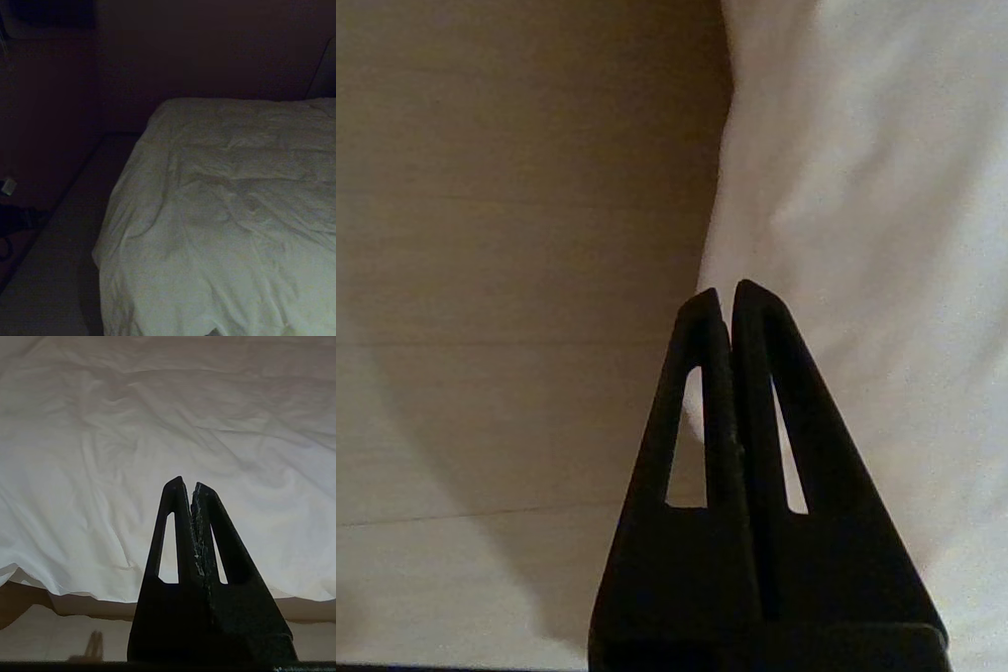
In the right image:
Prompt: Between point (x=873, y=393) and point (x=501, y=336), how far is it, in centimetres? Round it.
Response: Approx. 55 cm.

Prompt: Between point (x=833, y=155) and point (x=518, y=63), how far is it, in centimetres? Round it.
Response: Approx. 68 cm.

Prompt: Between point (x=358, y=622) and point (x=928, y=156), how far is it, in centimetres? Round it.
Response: Approx. 62 cm.

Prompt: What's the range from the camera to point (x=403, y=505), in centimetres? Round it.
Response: Approx. 66 cm.

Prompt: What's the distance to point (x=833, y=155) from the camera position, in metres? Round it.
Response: Approx. 0.31 m.

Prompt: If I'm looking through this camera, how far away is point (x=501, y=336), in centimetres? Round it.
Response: Approx. 75 cm.

